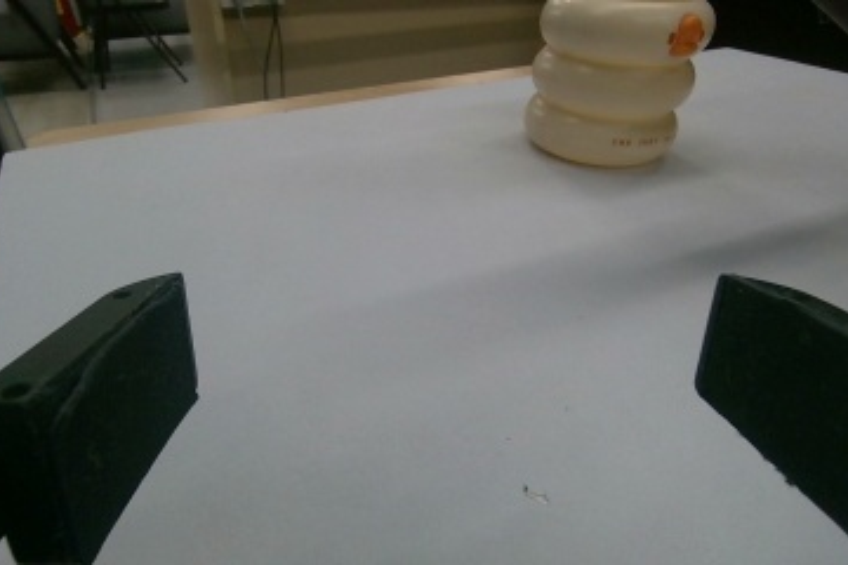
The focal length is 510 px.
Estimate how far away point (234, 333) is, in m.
0.213
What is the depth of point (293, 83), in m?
1.584
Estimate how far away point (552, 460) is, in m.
0.166
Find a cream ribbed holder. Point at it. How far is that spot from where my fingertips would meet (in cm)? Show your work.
Where the fingertips would meet: pixel (436, 291), depth ~ 11.2 cm
Cream ribbed holder: pixel (613, 76), depth ~ 30.9 cm
Forward = object depth - fingertip depth = 30.9 - 11.2 = 19.7 cm
Right of the fingertips ~ 12.5 cm
Down from the fingertips ~ -12.7 cm
Distance = sqrt(forward**2 + right**2 + down**2) = sqrt(19.7**2 + 12.5**2 + (-12.7)**2) = 26.6 cm
